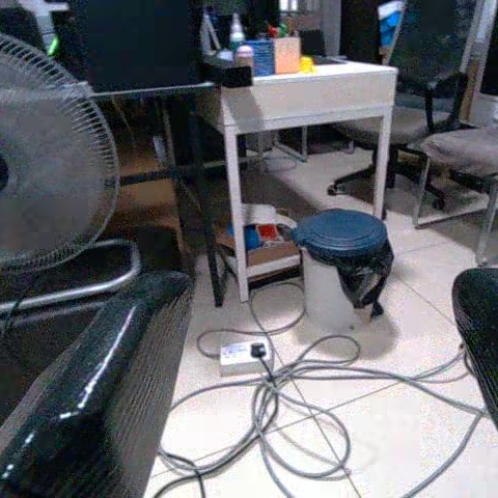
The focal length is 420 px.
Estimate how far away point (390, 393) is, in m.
1.08
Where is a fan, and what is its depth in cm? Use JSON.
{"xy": [36, 165], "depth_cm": 82.7}
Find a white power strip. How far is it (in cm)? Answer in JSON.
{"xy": [238, 362], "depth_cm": 115.0}
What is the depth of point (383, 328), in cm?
128.5
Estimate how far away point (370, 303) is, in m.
1.24
